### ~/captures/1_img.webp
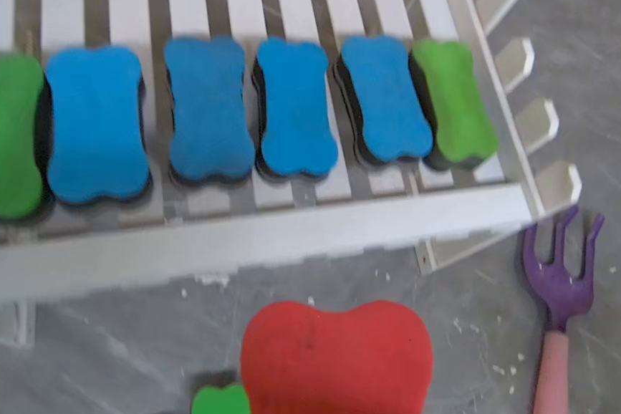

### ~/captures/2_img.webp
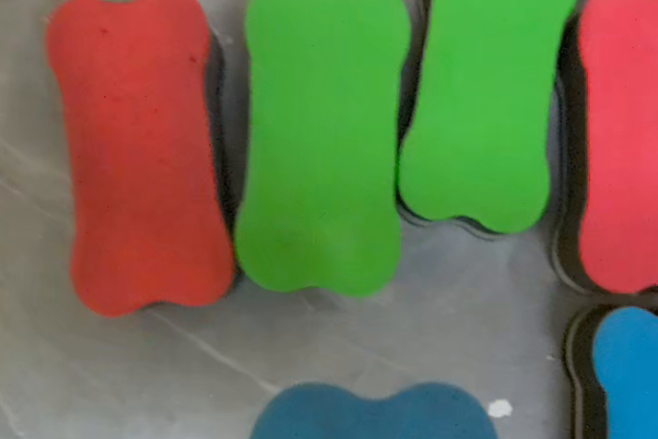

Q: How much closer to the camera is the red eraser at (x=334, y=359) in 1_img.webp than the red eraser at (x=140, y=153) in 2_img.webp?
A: 5.2 centimetres
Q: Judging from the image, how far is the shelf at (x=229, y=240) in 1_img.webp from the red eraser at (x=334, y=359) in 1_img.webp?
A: 13.0 centimetres
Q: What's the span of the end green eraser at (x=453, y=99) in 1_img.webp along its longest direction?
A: 6.9 centimetres
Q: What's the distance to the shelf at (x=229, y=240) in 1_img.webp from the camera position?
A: 21.5 centimetres
